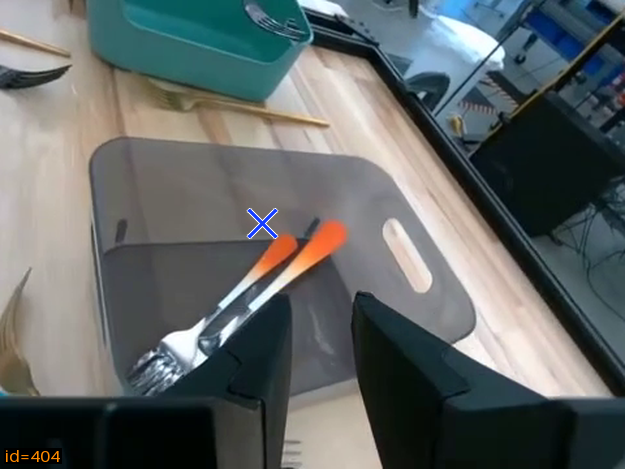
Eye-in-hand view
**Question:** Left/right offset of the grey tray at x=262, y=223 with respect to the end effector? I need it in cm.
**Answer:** left by 3

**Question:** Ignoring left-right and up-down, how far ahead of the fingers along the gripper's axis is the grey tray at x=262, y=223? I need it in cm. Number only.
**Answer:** 22

